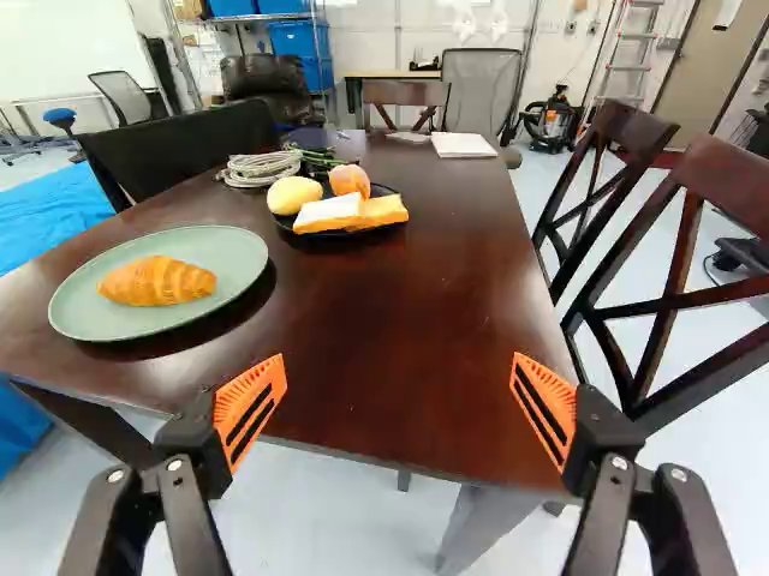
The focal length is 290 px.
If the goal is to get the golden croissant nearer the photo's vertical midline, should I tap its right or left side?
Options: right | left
left
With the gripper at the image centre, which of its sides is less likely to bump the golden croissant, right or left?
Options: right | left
right
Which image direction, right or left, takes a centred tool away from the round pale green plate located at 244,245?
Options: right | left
right
